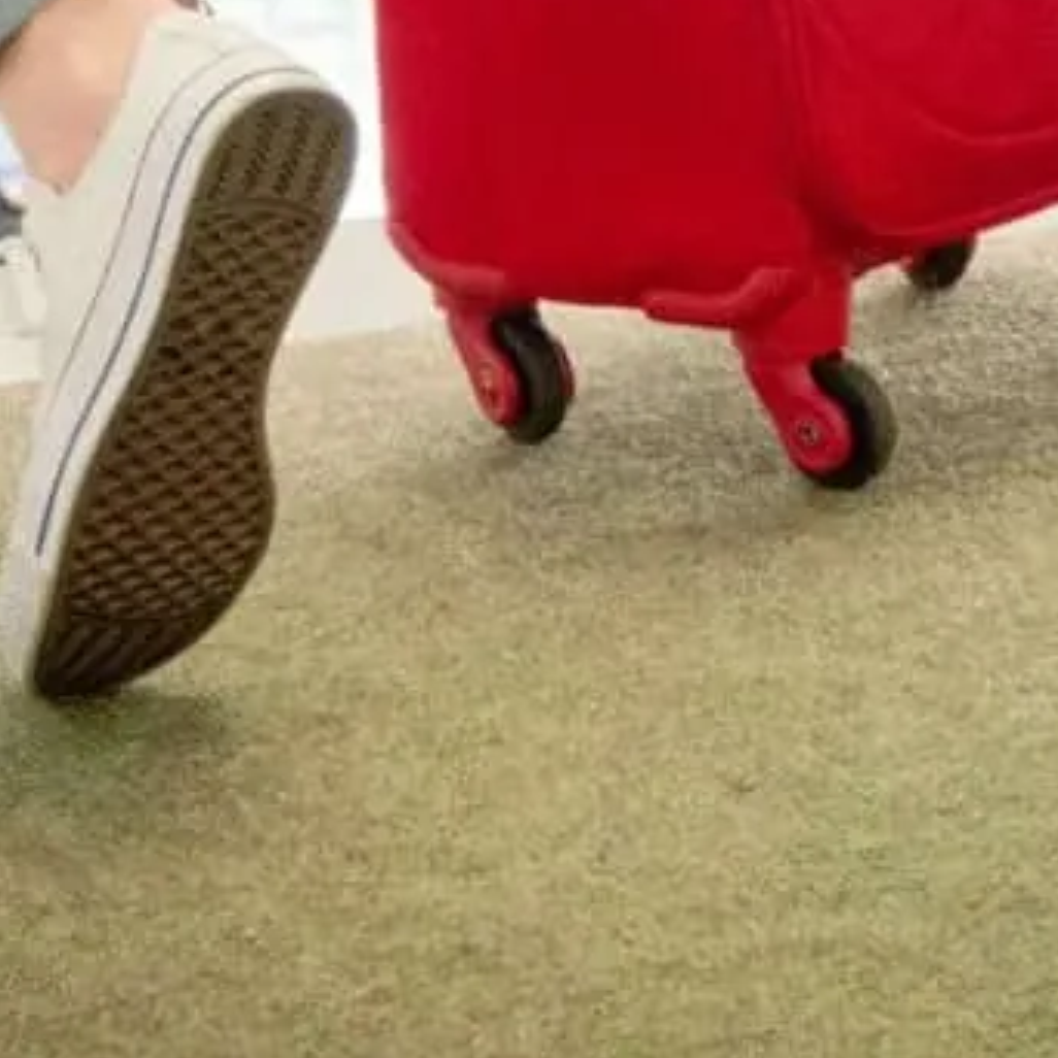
For point column 416, row 91 versus the white sneaker at pixel column 165, row 354, the deeper object is point column 416, row 91.
The camera sees point column 561, row 654 at a depth of 2.3 m.
The distance between the lens and point column 1022, row 716 is 2.2 m.
The depth at point column 787, row 267 is 2.5 m.
